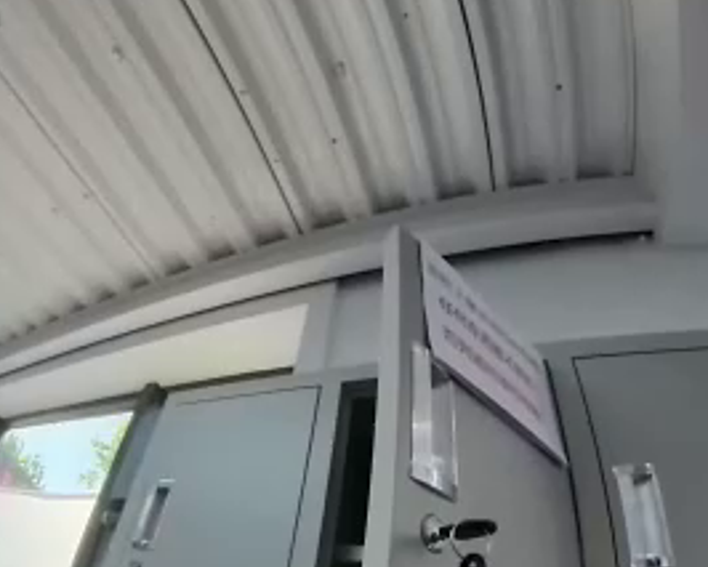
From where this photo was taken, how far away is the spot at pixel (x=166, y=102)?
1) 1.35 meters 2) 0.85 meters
1) 1.35 meters
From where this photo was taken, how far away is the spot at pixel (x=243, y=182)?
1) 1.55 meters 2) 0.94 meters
1) 1.55 meters
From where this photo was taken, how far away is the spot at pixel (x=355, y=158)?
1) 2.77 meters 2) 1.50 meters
2) 1.50 meters
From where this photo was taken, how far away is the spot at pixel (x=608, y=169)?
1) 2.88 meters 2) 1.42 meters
2) 1.42 meters
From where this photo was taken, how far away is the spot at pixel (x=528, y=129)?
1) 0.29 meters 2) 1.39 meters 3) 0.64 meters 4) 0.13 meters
2) 1.39 meters
